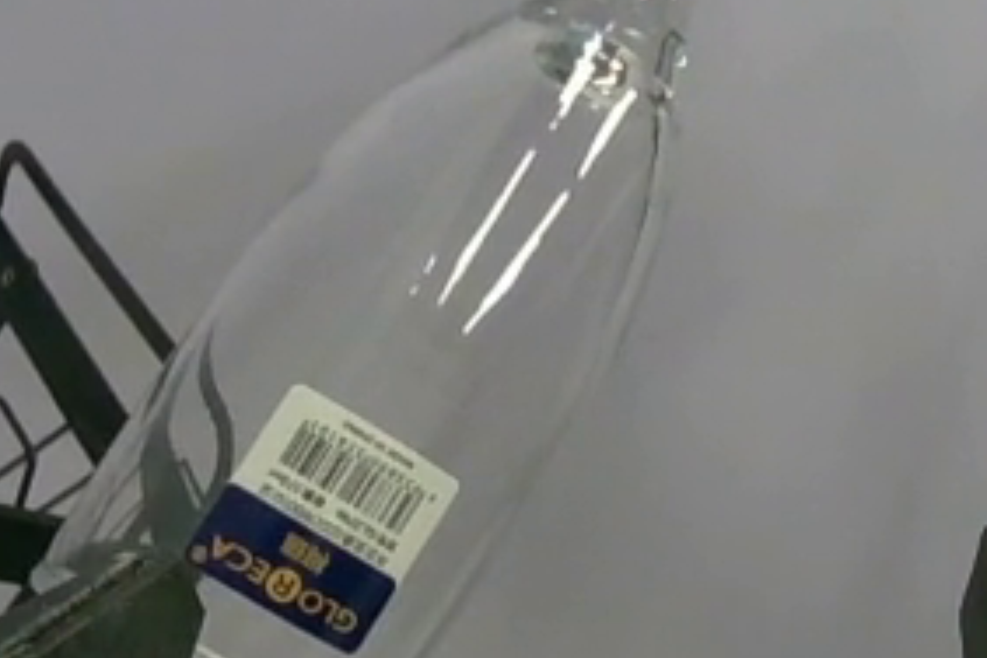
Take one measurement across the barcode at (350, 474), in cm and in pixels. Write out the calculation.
Physical span ≈ 1.8 cm
Endpoints: (291, 435), (410, 514)
Span in the image = √((410 - 291)² + (514 - 435)²) = 143 px
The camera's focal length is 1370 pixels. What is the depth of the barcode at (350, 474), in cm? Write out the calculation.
Depth = focal length · physical span / span in the image = 1370 · 1.8 / 143 = 17.2 cm
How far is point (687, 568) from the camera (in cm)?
67.6
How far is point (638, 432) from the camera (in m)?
0.65
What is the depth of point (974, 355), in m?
0.65
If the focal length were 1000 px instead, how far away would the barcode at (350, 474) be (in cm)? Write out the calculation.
Depth = focal length · physical span / span in the image = 1000 · 1.8 / 143 = 12.6 cm
